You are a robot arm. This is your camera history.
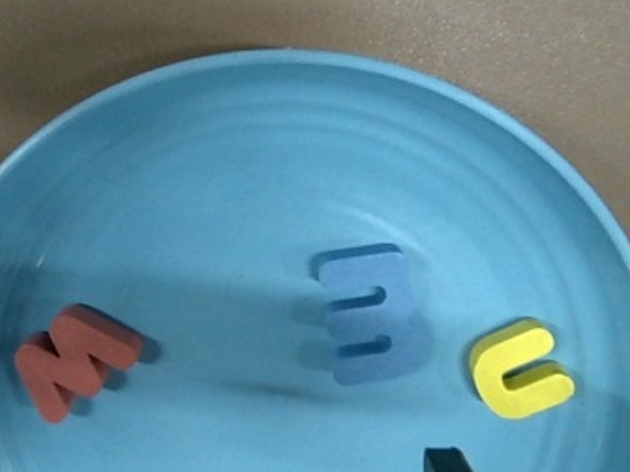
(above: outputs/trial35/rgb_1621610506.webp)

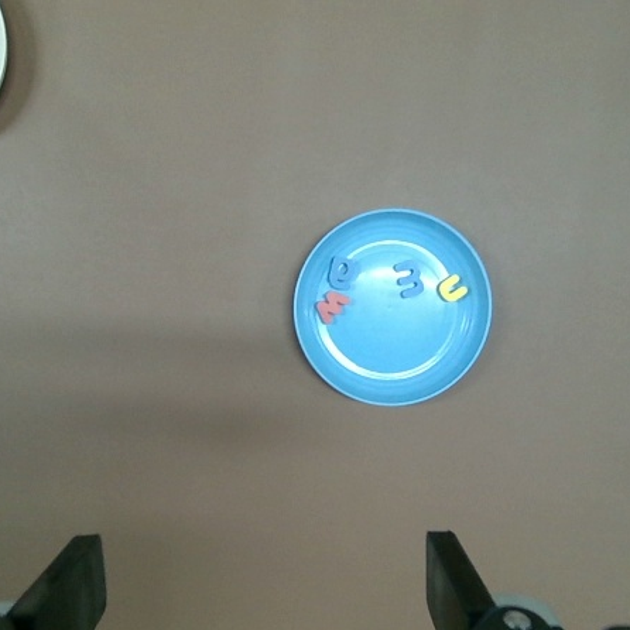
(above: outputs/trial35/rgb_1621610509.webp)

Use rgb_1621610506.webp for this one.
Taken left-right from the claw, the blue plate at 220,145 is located 0.1 cm right.
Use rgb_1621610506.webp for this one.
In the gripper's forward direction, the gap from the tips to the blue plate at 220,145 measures 3.5 cm.
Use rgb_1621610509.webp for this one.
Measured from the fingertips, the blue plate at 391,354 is 42.3 cm away.
